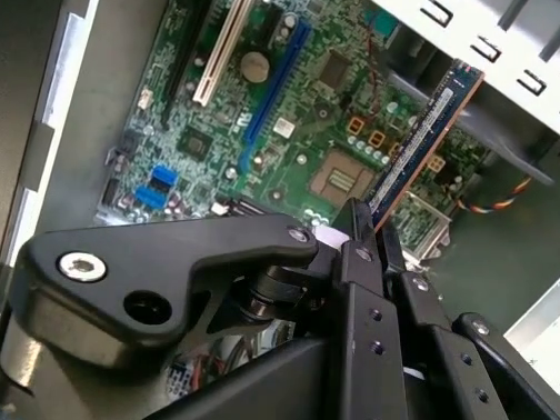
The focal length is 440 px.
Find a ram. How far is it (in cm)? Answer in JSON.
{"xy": [421, 140], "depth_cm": 13.7}
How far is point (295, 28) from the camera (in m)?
0.288
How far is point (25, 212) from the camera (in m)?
0.192
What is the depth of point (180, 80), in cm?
30.4
